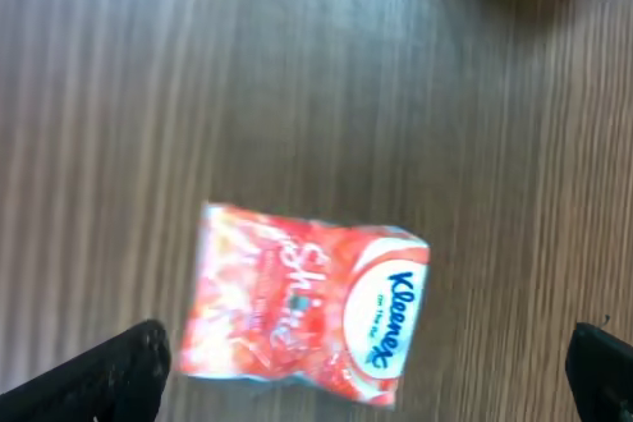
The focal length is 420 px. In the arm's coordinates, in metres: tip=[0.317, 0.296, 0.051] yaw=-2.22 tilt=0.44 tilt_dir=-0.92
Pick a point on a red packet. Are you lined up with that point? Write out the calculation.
Red packet: pixel (311, 285)
Spot straight below the gripper: (356, 309)
Offset right in the picture: about -0.013 m
Offset up in the picture: about 0.006 m
Picture right, in the arm's axes = (cos(yaw), sin(yaw)) = (cos(-2.22), sin(-2.22)) = (-0.605, -0.797)
Picture up, in the arm's axes = (-sin(yaw), cos(yaw)) = (0.797, -0.605)
Move = offset right * picture right + offset up * picture up = -0.013 * (-0.605, -0.797) + 0.006 * (0.797, -0.605) = (0.013, 0.007) m
Target = tip + move = (0.317, 0.296) + (0.013, 0.007) = (0.330, 0.303) m
Distance to move = sqrt(0.013^2 + 0.007^2) = 0.015 m
Lined up (within 0.02 m)? 0.015 < 0.02, so yes
